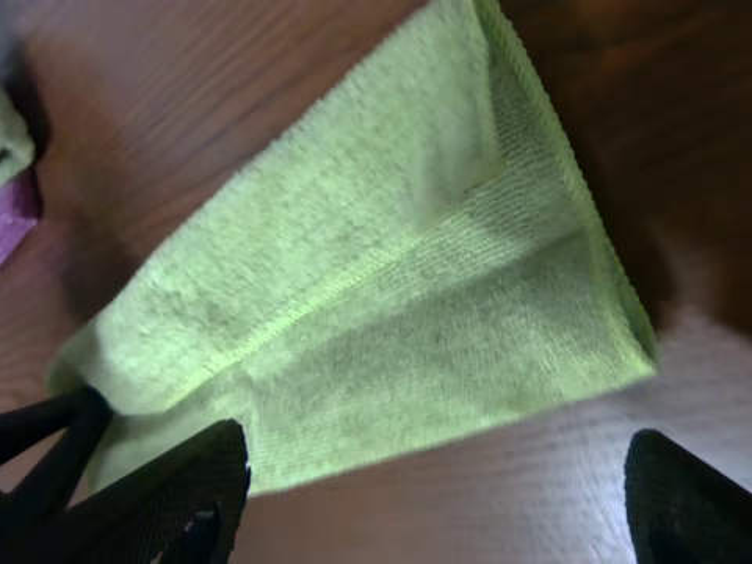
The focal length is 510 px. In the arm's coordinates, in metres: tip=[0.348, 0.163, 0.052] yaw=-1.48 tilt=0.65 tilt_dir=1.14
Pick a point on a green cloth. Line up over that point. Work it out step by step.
Green cloth: pixel (384, 303)
Where the gripper would land: (542, 389)
Gap right in the image ≈ -0.057 m
Gap up in the image ≈ 0.017 m
Image right, in the arm's axes = (cos(yaw), sin(yaw)) = (cos(-1.48), sin(-1.48)) = (0.091, -0.996)
Image up, in the arm's axes = (-sin(yaw), cos(yaw)) = (0.996, 0.091)
Move = gap right × image right + gap up × image up = -0.057 × (0.091, -0.996) + 0.017 × (0.996, 0.091) = (0.012, 0.058) m
New position = tip + move = (0.348, 0.163) + (0.012, 0.058) = (0.360, 0.221) m
Length of the move = √(0.012² + 0.058²) = 0.059 m
Lined up before the move (within 0.02 m)? 0.059 ≥ 0.02, so no
